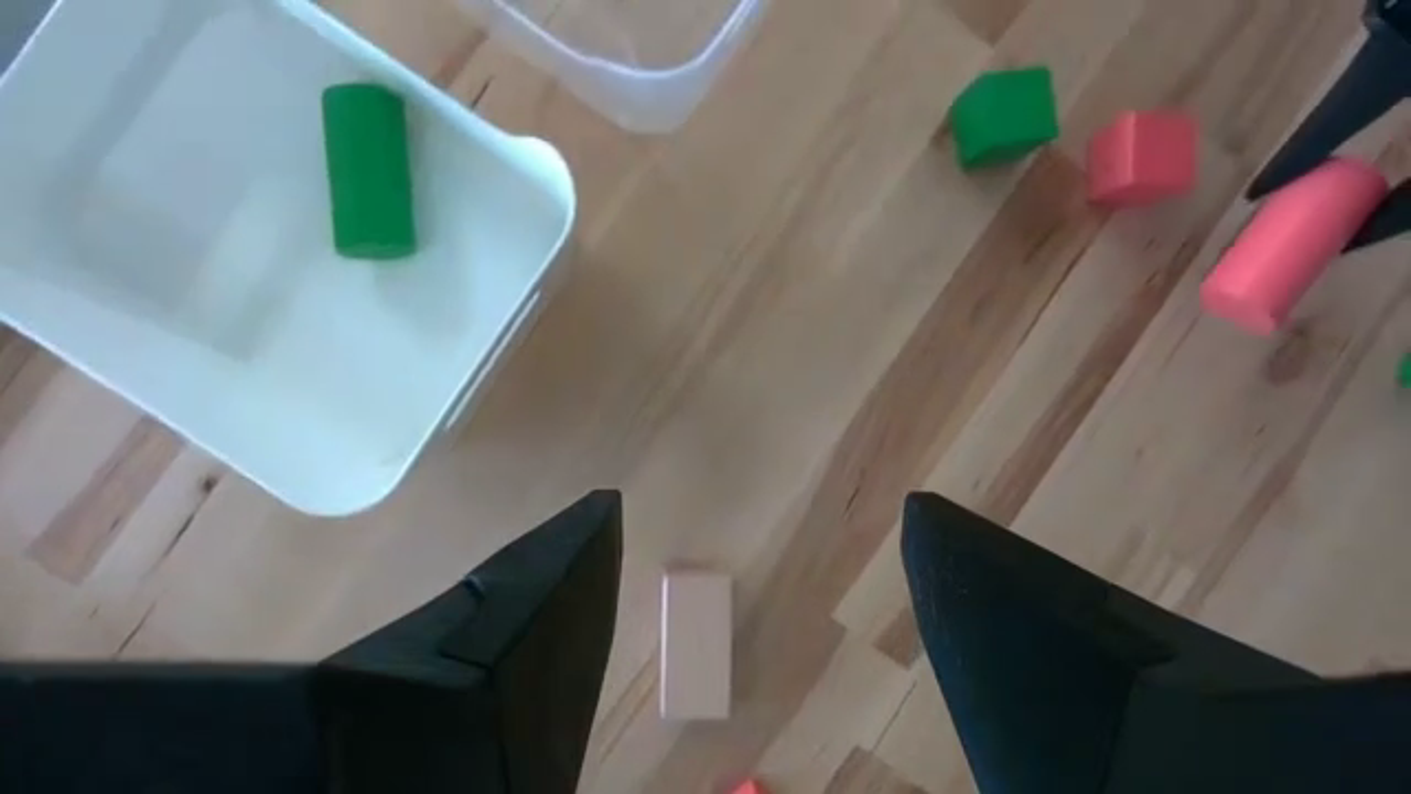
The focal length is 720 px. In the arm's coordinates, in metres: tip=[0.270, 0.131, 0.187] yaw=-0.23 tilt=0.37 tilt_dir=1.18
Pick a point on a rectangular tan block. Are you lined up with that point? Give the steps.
Rectangular tan block: at (693, 587)
Spot straight below the gripper: (706, 457)
Offset right in the image ~ -0.006 m
Offset up in the image ~ -0.056 m
Image right, in the arm's axes = (cos(yaw), sin(yaw)) = (cos(-0.23), sin(-0.23)) = (0.974, -0.228)
Image up, in the arm's axes = (-sin(yaw), cos(yaw)) = (0.228, 0.974)
Move = offset right * image right + offset up * image up = -0.006 * (0.974, -0.228) + (-0.056) * (0.228, 0.974) = (-0.019, -0.053) m
Target = tip + move = (0.270, 0.131) + (-0.019, -0.053) = (0.251, 0.078) m
Distance to move = sqrt((-0.019)**2 + (-0.053)**2) = 0.056 m
Lined up (within 0.02 m)? 0.056 >= 0.02, so no
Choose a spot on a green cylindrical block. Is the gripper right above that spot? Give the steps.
Green cylindrical block: at (364, 111)
Spot straight below the gripper: (706, 457)
Offset right in the image ~ -0.132 m
Offset up in the image ~ 0.133 m
Image right, in the arm's axes = (cos(yaw), sin(yaw)) = (cos(-0.23), sin(-0.23)) = (0.974, -0.228)
Image up, in the arm's axes = (-sin(yaw), cos(yaw)) = (0.228, 0.974)
Move = offset right * image right + offset up * image up = -0.132 * (0.974, -0.228) + 0.133 * (0.228, 0.974) = (-0.098, 0.160) m
Target = tip + move = (0.270, 0.131) + (-0.098, 0.160) = (0.172, 0.291) m
Distance to move = sqrt((-0.098)**2 + 0.160**2) = 0.188 m
Lined up (within 0.02 m)? 0.188 >= 0.02, so no
